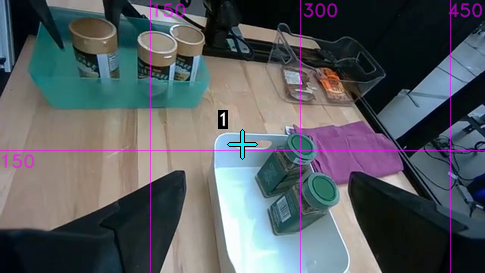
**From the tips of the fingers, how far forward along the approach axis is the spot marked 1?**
10.0 in

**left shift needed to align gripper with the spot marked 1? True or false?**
true

